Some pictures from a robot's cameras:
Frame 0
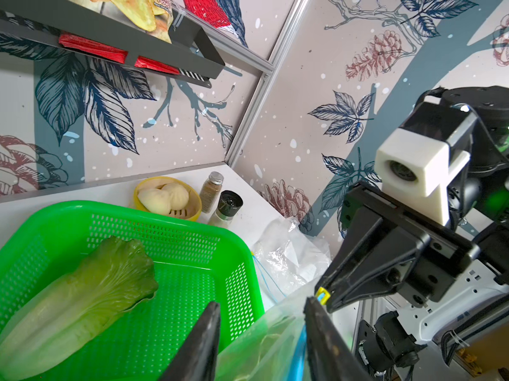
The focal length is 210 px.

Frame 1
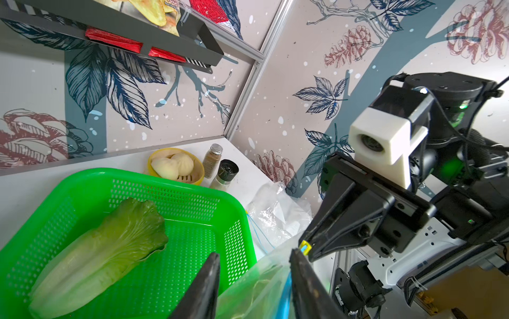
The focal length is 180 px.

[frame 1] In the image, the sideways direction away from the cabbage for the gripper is right.
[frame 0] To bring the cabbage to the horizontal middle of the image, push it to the right.
